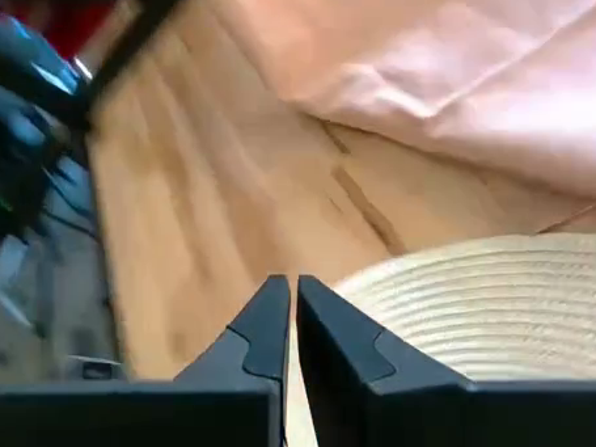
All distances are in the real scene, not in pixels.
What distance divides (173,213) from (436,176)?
0.234 m

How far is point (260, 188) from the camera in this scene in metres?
0.330

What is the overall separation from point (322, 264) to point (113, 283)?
0.762 ft

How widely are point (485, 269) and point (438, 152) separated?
0.075m

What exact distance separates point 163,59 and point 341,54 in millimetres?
283

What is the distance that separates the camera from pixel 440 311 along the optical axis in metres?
0.220

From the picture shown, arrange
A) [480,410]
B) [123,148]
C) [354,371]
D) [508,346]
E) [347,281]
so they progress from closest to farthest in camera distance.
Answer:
[480,410] → [354,371] → [508,346] → [347,281] → [123,148]

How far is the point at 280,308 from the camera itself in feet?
0.273

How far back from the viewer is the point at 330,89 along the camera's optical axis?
1.046 ft

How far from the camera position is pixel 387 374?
2.44 inches

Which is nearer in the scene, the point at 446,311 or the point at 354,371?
the point at 354,371

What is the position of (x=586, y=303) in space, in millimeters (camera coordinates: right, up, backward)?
(120, -34, -189)

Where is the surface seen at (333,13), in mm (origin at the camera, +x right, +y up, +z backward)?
(28, 172, -352)

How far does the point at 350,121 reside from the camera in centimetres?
30.0

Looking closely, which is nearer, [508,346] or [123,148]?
[508,346]

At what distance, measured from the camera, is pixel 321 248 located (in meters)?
0.277

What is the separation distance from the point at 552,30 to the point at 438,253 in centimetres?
13.8

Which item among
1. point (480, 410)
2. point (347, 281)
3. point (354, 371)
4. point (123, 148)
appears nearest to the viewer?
point (480, 410)

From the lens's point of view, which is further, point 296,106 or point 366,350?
point 296,106

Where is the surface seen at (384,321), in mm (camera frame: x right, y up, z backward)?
(46, -53, -234)

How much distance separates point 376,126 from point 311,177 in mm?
56

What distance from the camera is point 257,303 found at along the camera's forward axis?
0.281 ft

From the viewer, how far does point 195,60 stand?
466 mm
